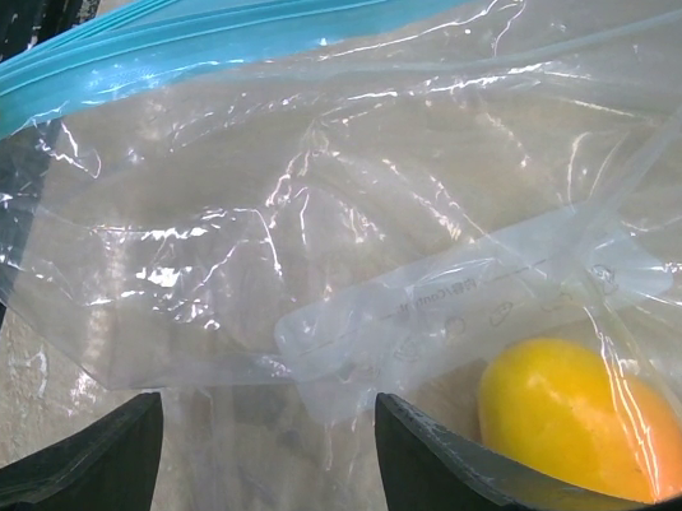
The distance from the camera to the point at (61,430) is 6.7 in.
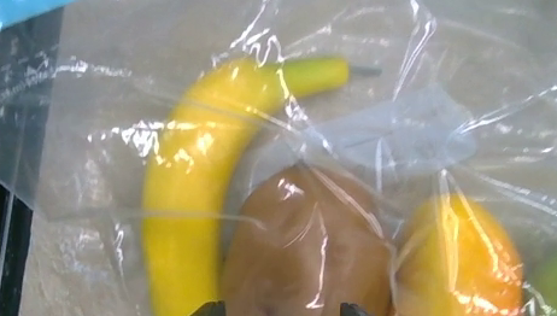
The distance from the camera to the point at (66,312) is 9.1 in.
